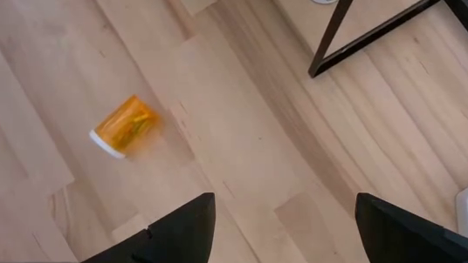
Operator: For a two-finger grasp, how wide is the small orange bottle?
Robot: 1.5 inches
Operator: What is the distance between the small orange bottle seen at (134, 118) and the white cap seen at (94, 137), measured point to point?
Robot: 1.8 inches
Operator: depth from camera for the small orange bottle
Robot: 12.8 inches
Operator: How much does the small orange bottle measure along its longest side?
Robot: 2.7 inches
